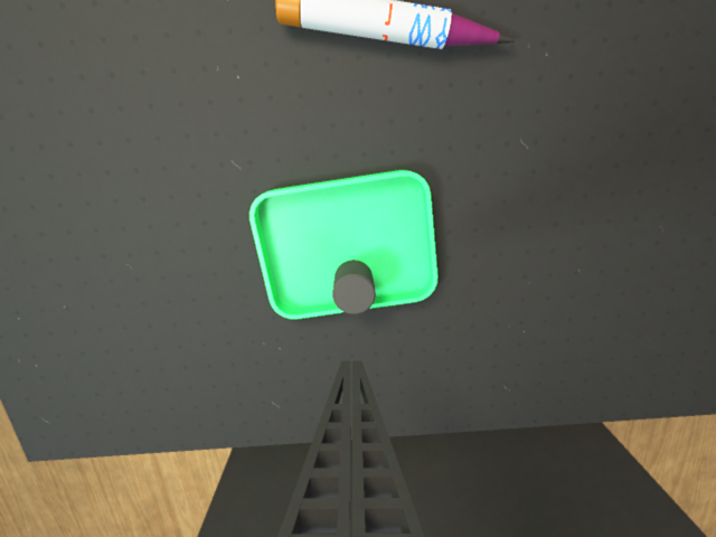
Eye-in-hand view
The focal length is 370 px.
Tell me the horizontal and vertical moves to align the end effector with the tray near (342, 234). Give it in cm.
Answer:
0.6cm left and 2.8cm up.
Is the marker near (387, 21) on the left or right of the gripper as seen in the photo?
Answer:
That's right.
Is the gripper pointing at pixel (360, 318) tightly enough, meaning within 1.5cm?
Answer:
No.
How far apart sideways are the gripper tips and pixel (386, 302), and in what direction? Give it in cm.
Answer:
Looks like 2.3cm right.
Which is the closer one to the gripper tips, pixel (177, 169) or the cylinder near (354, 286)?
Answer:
The cylinder near (354, 286) sits closer.
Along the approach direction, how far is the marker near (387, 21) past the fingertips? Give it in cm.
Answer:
Still 9.3cm.
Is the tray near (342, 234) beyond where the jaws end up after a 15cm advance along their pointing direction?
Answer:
No.
